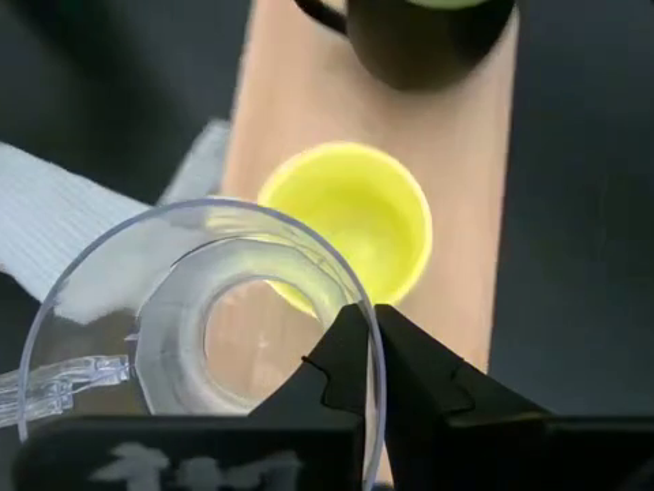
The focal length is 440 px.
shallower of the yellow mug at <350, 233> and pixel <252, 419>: pixel <252, 419>
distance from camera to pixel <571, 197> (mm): 343
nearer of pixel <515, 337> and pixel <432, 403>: pixel <432, 403>
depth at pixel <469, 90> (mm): 317
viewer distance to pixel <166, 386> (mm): 149
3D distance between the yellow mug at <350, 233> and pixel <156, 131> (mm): 203
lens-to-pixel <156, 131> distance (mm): 374
